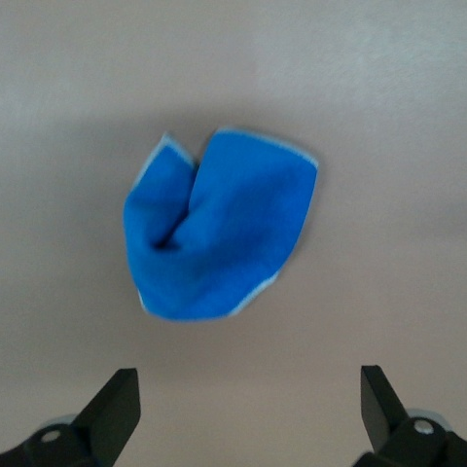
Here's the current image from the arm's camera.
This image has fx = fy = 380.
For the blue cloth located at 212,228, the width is 0.146 m.
